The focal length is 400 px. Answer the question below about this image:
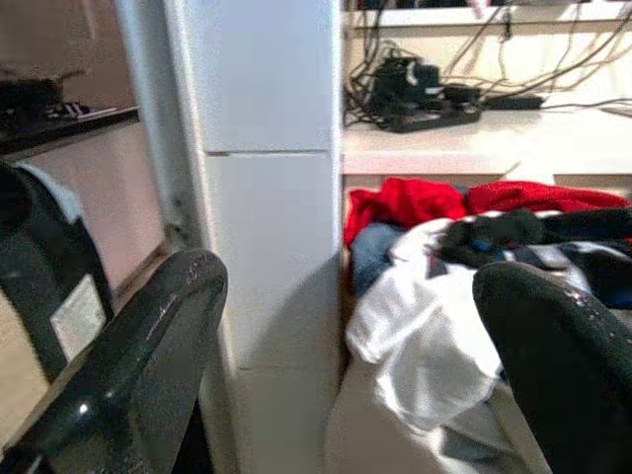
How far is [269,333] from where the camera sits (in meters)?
0.492

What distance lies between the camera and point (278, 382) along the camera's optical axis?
528 mm

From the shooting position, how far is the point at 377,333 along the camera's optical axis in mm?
334

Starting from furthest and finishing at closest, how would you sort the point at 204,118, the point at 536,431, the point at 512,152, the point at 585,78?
the point at 585,78
the point at 512,152
the point at 204,118
the point at 536,431

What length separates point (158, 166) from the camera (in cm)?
39.3

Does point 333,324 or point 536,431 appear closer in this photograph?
point 536,431

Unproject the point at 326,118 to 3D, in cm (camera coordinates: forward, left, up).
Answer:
(37.7, -0.7, 11.9)

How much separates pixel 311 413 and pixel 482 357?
12.88 inches

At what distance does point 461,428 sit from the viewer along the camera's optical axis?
33.1 cm

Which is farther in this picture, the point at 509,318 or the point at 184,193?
the point at 184,193

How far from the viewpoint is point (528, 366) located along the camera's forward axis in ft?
0.270

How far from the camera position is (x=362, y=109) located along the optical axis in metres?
0.823

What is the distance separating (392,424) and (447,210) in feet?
0.776

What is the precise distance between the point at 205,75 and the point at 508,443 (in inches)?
15.90

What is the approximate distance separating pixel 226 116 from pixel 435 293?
9.93 inches

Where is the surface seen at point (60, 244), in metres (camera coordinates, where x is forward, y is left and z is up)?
(0.315, 0.206, 0.000)

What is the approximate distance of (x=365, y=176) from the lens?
64.1 cm

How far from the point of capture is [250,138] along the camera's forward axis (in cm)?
38.7

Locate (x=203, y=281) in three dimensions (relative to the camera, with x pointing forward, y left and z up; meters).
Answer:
(0.084, 0.024, -0.008)

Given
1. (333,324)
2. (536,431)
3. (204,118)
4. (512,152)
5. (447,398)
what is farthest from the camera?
(512,152)

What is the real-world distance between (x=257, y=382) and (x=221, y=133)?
0.324 metres

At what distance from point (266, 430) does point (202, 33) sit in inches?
19.83

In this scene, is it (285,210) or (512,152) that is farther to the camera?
(512,152)
